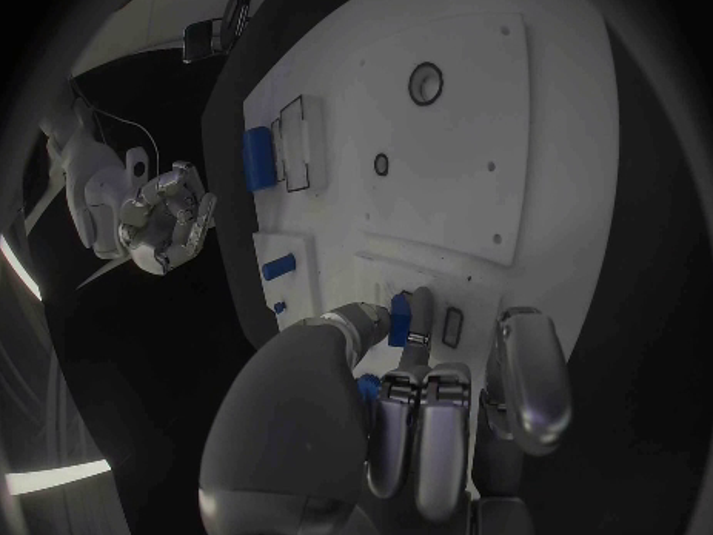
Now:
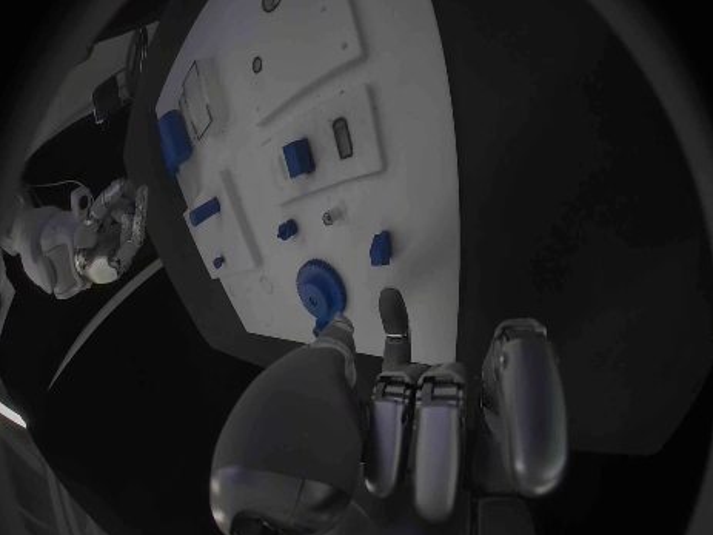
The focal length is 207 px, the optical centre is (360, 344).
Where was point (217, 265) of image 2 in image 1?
[278, 310]
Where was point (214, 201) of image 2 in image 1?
[291, 258]
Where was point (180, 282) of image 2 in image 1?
[232, 270]
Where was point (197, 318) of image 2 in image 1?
[240, 308]
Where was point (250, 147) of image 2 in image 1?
[345, 237]
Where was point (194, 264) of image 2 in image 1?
[251, 272]
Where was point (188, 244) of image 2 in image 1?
[249, 252]
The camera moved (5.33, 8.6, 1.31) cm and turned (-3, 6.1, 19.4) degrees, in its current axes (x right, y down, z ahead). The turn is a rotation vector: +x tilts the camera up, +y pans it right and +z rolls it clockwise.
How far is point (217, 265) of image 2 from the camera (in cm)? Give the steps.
Match in image 1: (278, 310)
Lens distortion: too large to triangulate
Depth ≈ 25.4 cm
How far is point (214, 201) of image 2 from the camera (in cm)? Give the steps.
Match in image 1: (291, 258)
Lens distortion: too large to triangulate
Depth ≈ 19.3 cm
